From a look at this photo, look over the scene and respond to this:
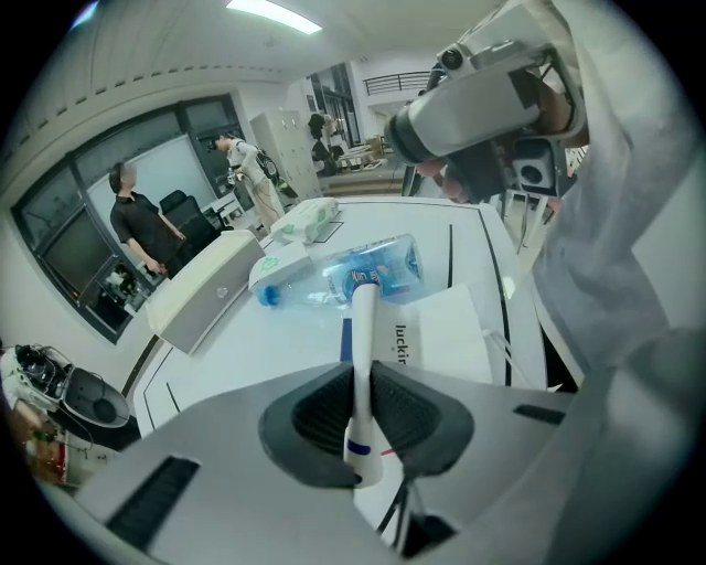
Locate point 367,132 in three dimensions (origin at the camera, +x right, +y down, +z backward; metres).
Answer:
(0.329, -4.277, -3.946)

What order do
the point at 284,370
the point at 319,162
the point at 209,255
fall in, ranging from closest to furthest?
the point at 284,370 → the point at 209,255 → the point at 319,162

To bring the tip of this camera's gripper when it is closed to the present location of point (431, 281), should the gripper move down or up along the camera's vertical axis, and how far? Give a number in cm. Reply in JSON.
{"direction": "up", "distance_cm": 5.0}

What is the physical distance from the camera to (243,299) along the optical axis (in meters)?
0.266

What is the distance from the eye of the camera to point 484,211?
340 millimetres

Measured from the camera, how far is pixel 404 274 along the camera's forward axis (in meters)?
0.175

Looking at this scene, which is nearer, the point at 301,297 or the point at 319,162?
the point at 301,297

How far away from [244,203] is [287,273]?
321.7cm

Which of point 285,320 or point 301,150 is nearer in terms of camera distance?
point 285,320

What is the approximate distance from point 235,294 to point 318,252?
0.177m

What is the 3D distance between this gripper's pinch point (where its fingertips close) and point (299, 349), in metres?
0.118

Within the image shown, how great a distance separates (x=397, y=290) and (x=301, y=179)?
11.528 feet

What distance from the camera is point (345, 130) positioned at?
3.726 m

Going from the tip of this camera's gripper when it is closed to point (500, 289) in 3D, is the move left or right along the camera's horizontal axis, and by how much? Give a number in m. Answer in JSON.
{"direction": "right", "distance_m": 0.192}

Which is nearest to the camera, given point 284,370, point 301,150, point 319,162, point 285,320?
point 284,370

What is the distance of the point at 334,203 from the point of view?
420mm

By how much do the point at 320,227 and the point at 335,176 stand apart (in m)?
3.900

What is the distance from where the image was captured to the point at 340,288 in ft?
0.596

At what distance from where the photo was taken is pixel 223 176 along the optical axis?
80.45 inches

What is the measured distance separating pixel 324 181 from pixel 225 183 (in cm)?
213.0

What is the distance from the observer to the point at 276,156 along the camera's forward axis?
227.0 cm

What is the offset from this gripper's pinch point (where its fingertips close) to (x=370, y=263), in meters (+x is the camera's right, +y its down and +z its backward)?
(0.006, -0.071, -0.065)

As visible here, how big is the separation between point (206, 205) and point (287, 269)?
2.966 m

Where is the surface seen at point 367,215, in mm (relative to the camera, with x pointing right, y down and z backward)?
(29, -164, -411)

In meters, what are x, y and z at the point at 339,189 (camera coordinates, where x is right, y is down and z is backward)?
(-0.383, -2.007, -3.434)

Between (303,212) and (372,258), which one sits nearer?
(372,258)

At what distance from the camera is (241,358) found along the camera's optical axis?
0.191 metres
